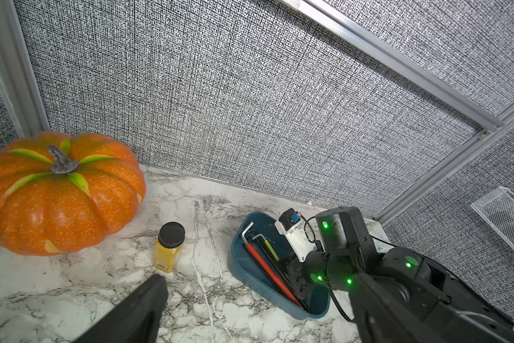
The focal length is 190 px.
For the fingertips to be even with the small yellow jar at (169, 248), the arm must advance 0.180 m.
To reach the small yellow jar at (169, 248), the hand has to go left.
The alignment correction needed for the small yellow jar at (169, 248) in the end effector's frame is 0.146 m to the left and 0.171 m down.
